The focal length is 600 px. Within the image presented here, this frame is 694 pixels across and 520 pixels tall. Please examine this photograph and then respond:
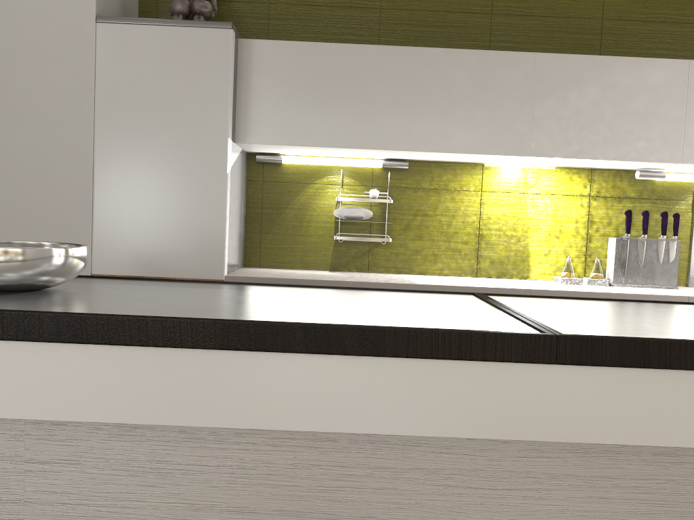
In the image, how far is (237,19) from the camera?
2.81m

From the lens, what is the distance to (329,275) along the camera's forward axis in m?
2.66

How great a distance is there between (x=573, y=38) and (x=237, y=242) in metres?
1.83

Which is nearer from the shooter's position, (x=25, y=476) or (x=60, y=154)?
(x=25, y=476)

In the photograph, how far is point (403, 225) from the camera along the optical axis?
113 inches

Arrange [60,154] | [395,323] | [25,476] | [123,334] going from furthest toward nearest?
[60,154], [25,476], [395,323], [123,334]

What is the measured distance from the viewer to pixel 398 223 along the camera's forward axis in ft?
9.43

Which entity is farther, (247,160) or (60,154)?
(247,160)

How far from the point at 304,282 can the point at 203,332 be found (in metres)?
1.36

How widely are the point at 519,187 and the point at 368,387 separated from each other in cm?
203

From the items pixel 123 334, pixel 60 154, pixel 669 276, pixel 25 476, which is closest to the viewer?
pixel 123 334

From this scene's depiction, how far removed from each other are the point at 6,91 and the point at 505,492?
90.9 inches

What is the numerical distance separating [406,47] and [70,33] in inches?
52.6

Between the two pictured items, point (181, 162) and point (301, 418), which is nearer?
point (301, 418)

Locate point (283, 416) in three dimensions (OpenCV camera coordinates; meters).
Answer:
(-0.11, 0.28, 1.08)

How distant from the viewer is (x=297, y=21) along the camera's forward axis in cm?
281

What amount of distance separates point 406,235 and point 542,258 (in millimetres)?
661

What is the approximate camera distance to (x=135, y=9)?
2783 millimetres

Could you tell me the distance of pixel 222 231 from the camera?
2.41 meters

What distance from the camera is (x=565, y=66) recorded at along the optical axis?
2503mm

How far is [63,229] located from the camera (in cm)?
240

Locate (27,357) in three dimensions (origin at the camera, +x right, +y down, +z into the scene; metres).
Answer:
(-0.57, 0.17, 1.07)

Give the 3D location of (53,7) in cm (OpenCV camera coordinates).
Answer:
(-115, -99, 235)
